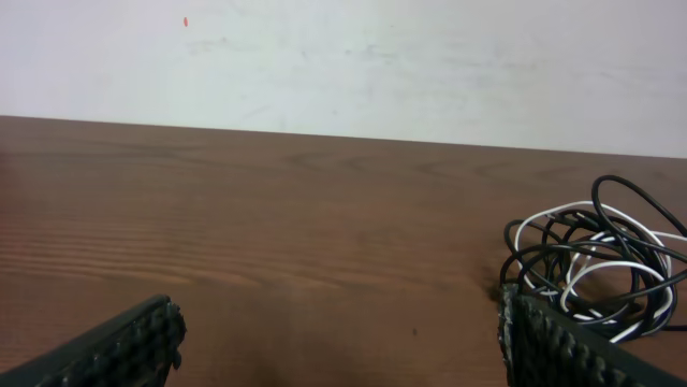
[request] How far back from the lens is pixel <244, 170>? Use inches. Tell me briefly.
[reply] The camera is separated from pixel <244, 170> by 19.5 inches.
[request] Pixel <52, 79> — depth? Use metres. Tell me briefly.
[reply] In camera coordinates, pixel <52, 79> has a depth of 0.550 metres.
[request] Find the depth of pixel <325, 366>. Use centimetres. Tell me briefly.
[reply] Measured from the camera, pixel <325, 366> is 25.5 centimetres away.
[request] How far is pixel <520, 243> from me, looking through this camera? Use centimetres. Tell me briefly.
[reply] From the lens, pixel <520, 243> is about 39.4 centimetres away.
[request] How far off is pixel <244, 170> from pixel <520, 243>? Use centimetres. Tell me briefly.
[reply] Straight-line distance, pixel <520, 243> to pixel <244, 170>: 36.7 centimetres.
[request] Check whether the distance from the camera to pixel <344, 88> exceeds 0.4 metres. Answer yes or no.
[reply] Yes
